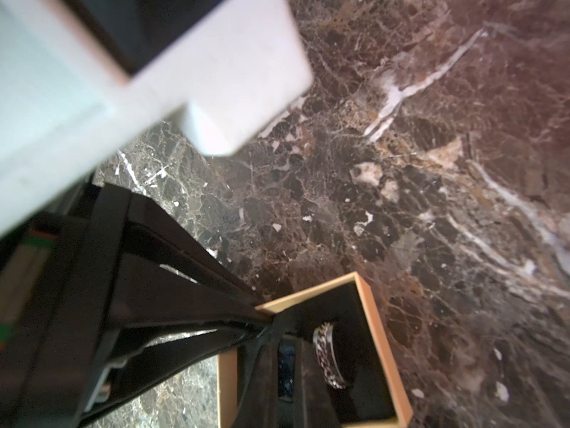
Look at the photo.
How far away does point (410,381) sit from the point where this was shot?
10.1 centimetres
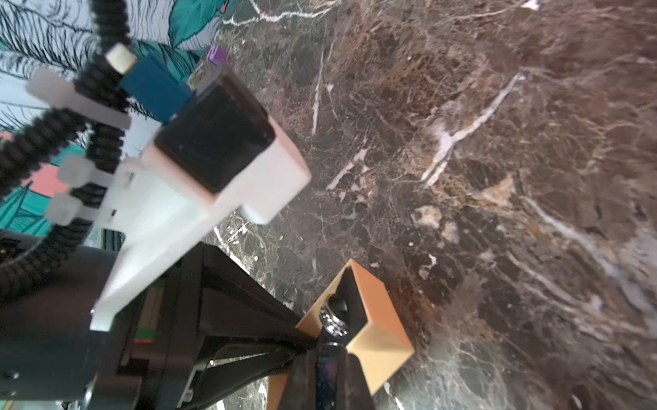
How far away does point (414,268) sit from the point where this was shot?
16.0 centimetres
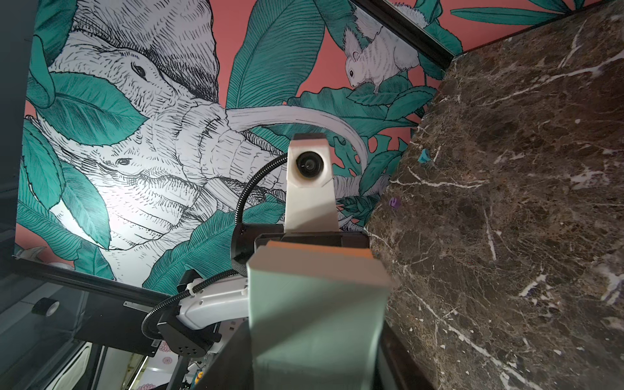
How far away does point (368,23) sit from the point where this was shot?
55.1 centimetres
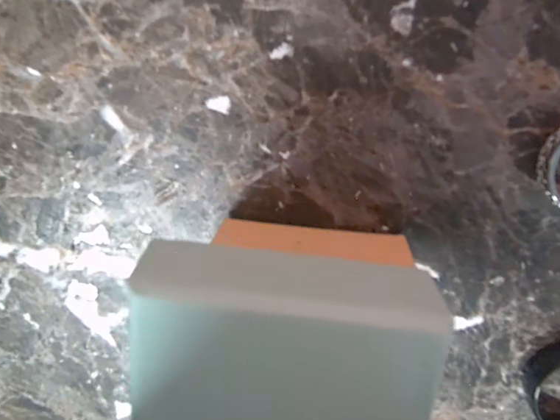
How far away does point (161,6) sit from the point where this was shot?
11.8 centimetres
